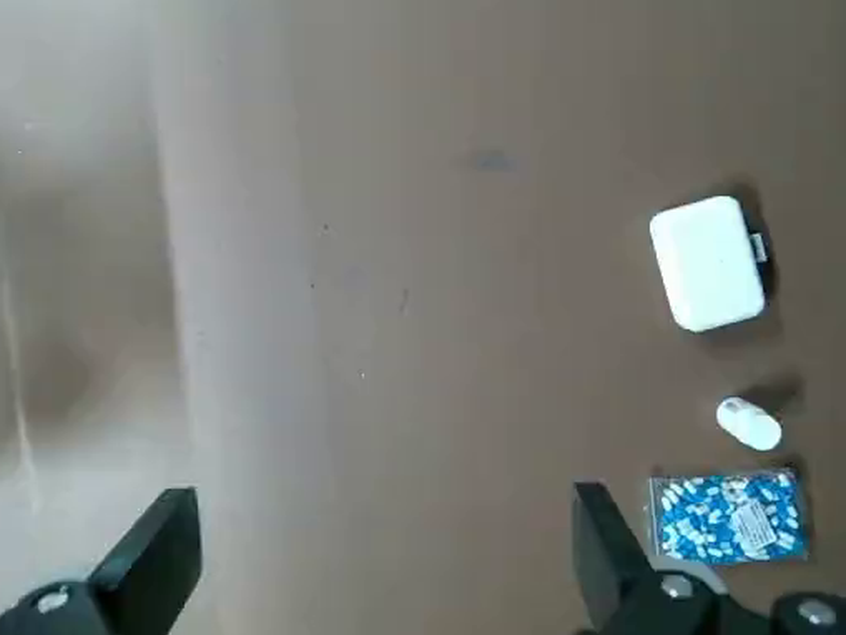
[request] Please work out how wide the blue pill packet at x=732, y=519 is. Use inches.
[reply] approximately 3.2 inches
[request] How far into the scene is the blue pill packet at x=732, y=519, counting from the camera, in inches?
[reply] approximately 22.7 inches
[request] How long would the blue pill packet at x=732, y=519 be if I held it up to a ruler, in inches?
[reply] approximately 5.5 inches
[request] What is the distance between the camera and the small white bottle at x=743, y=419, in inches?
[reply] approximately 21.4 inches
